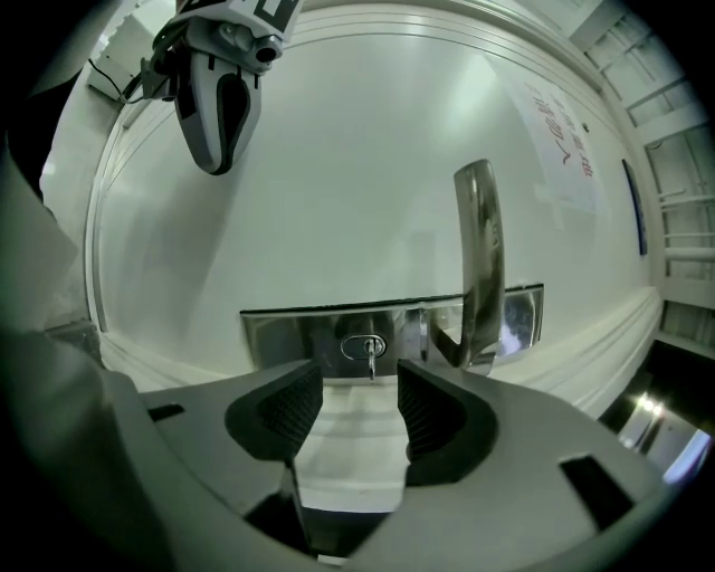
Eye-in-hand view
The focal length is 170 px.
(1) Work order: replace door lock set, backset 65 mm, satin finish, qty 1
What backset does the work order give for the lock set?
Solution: 65 mm
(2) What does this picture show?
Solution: It shows a wide-angle view from a robot gripper facing a pale door with a shiny metal handle and lock.
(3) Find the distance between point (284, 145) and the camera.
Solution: 14.6 centimeters
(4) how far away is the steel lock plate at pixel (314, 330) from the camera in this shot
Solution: 15.0 centimeters
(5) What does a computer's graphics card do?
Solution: It produces the images that are shown on the screen.
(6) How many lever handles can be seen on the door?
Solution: There is one lever handle.
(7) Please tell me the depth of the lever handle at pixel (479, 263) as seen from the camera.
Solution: 7.9 centimeters
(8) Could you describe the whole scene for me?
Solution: A robot's gripper is held close to a pale door that has a shiny metal plate with a lever handle and a keyhole with a key in it. Another robotic gripper reaches in from the upper left, and a sheet with red handwriting is stuck to the door. The wide-angle lens makes everything look curved, with dark corners around the view.
